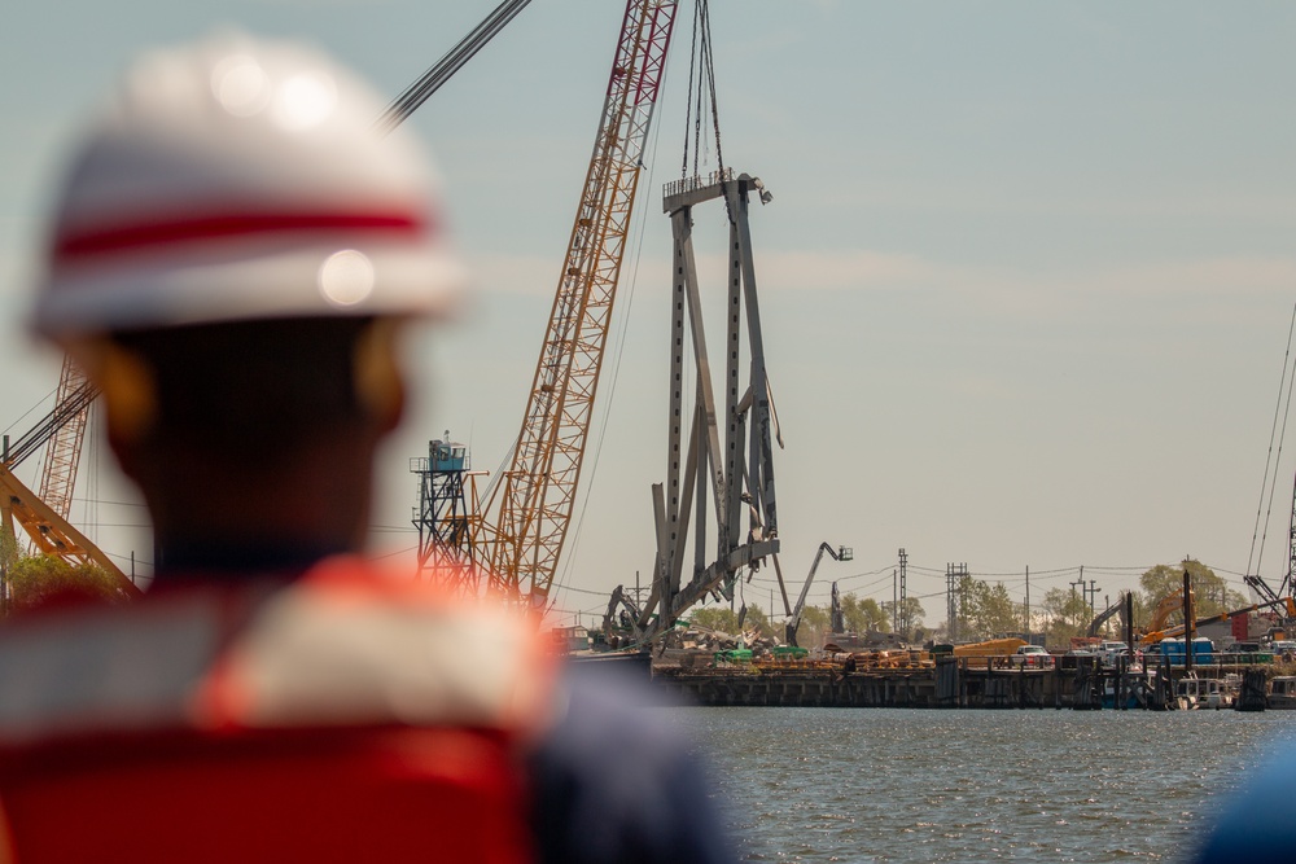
What is the direct line distance between the white hard hat brim at pixel (x=250, y=290) and the white hard hat at pixel (x=244, y=200) in m? Answer in JSON.
Answer:
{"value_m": 0.05}
Tell me if point (x=309, y=525) is beyond 3 metres from the camera. Answer in JSON.
Answer:
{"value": false}
Let me know the depth of the white hard hat. In m, please. Answer in JSON.
Answer:
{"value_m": 1.72}
